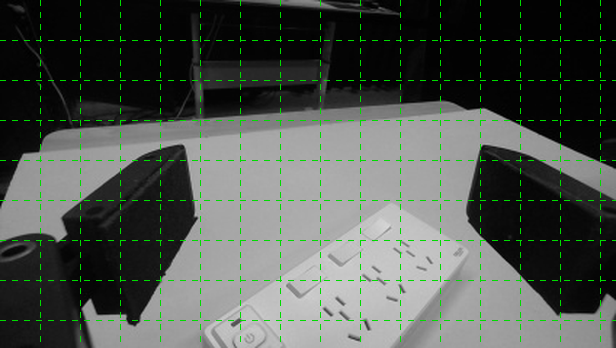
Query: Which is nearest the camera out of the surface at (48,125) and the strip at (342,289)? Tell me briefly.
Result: The strip at (342,289).
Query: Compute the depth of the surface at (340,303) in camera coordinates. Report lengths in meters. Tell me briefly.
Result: That's 0.22 m.
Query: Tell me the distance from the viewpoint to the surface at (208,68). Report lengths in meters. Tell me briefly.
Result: Its depth is about 1.81 m.
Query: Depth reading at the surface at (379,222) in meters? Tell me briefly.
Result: That's 0.30 m.
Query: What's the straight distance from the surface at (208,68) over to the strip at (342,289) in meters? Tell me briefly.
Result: Straight line: 1.82 m.
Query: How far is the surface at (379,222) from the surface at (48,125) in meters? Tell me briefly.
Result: It's about 1.53 m.
